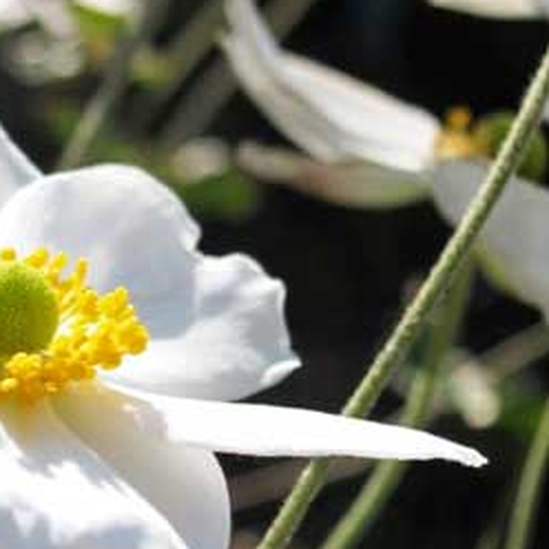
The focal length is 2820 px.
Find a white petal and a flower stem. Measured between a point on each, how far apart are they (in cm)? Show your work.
White petal: pixel (288, 432), depth ≈ 21.1 cm
Flower stem: pixel (355, 514), depth ≈ 27.9 cm
Difference across the image ≈ 1.7 cm
Depth difference = 27.9 − 21.1 = 6.8 cm
Straight-line distance = √(difference across the image² + depth difference²) = √(1.7² + 6.8²) = 7.0 cm
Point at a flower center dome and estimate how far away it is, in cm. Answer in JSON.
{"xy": [1, 322], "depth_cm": 23.2}
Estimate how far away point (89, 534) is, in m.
0.203
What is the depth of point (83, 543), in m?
0.202
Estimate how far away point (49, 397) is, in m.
0.230
